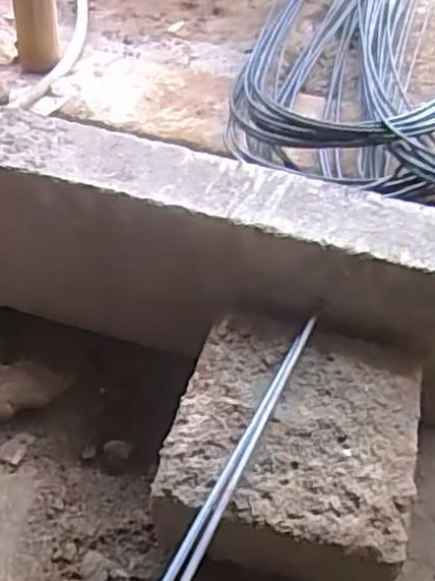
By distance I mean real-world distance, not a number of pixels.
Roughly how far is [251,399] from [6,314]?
1.098ft

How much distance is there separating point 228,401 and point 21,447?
0.731ft

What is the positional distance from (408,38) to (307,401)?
3.555 feet

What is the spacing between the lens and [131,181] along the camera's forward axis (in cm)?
63.3

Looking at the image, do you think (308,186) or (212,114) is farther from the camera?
(212,114)

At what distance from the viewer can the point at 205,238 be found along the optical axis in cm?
62.6

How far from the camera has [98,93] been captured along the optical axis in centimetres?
107.5

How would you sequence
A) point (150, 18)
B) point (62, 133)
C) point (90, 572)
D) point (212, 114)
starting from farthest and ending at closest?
point (150, 18) → point (212, 114) → point (62, 133) → point (90, 572)

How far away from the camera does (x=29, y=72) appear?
3.624ft

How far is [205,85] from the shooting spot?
113.6cm

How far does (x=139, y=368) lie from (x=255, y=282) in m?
0.175

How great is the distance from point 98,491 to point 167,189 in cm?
29.3

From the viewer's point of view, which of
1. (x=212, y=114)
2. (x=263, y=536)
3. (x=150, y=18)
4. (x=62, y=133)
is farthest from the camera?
(x=150, y=18)

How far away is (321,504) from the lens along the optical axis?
1.704 feet

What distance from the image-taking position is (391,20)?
143.8 centimetres

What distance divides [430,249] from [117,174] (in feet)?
0.982

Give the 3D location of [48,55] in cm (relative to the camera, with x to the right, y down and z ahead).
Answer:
(-27.3, -38.0, 108.0)

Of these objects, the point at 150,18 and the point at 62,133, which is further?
the point at 150,18

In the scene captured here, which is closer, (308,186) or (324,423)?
(324,423)

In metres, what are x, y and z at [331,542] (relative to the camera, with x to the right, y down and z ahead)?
(0.084, 0.186, 0.502)

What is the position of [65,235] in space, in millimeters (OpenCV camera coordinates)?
(-154, -56, 685)

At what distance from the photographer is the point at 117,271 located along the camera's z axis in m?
0.696

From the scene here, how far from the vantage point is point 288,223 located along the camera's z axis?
60.5cm
